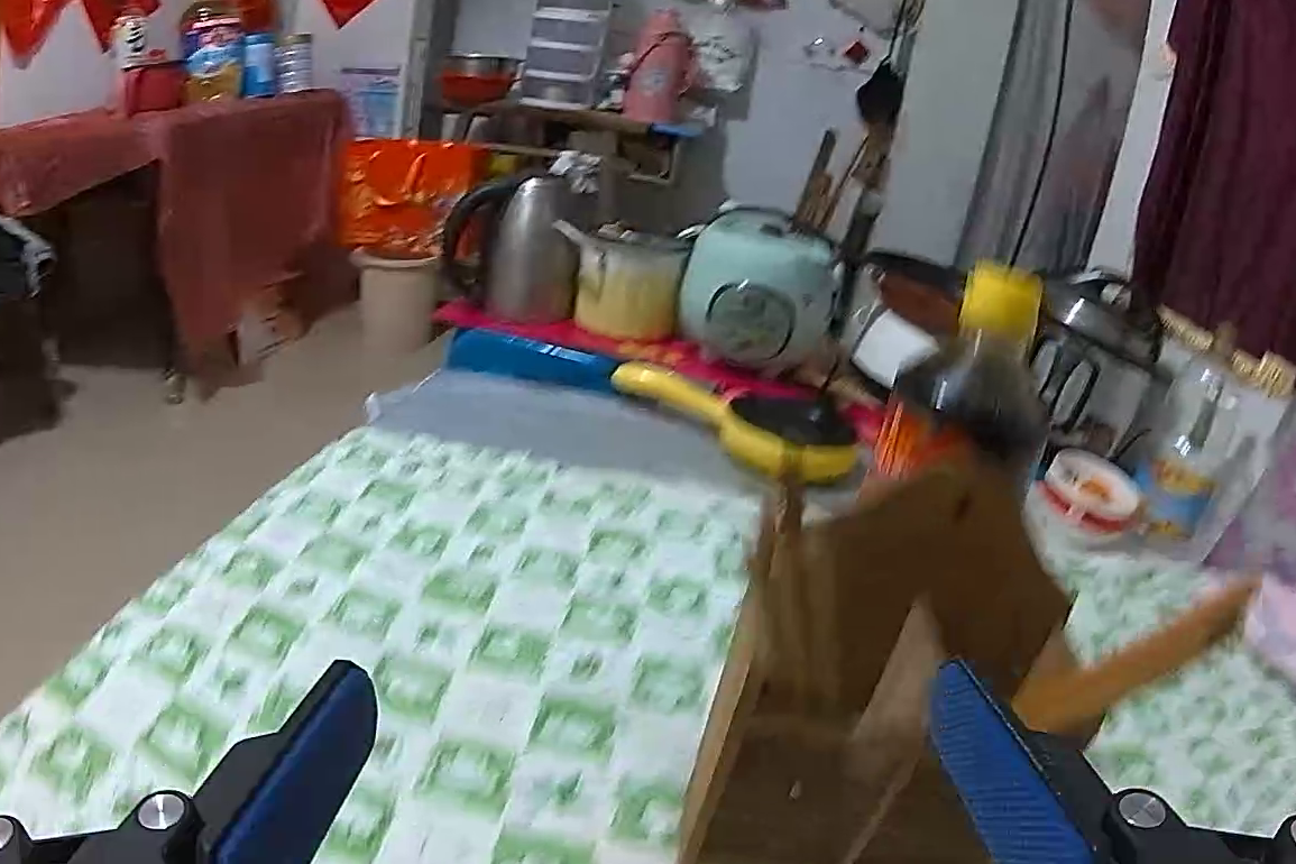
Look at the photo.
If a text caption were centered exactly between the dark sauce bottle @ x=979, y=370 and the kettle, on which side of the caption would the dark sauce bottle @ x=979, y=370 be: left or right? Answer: right
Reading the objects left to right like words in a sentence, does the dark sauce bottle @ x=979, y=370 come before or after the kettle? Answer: after
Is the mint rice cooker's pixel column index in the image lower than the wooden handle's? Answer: yes
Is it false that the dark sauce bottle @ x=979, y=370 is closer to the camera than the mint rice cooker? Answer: no
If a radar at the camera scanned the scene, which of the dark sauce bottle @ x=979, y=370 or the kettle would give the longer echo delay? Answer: the kettle
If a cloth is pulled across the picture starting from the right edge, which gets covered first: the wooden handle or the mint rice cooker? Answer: the wooden handle
